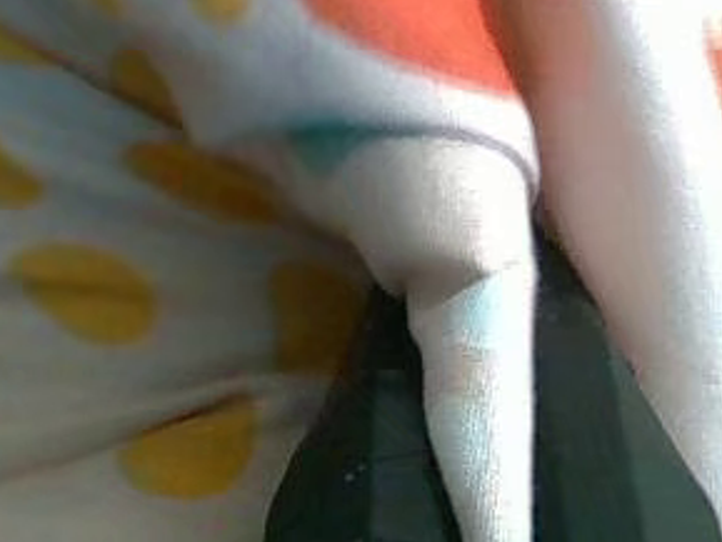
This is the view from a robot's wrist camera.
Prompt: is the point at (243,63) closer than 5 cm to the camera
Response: No

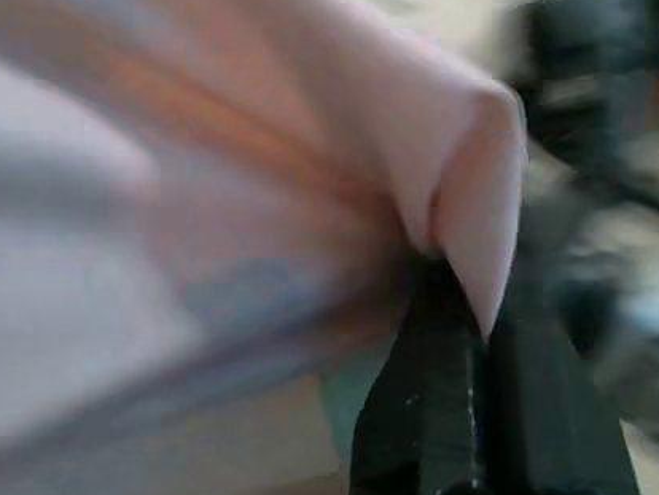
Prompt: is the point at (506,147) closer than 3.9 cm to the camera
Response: No

